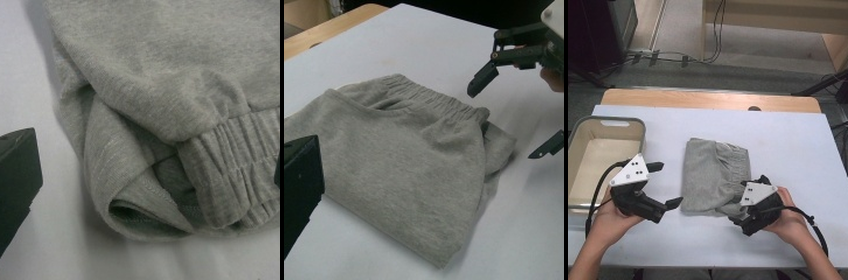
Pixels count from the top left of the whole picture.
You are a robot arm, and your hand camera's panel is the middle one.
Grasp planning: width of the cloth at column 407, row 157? about 20.6 cm
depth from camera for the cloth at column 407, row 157 about 25.3 cm
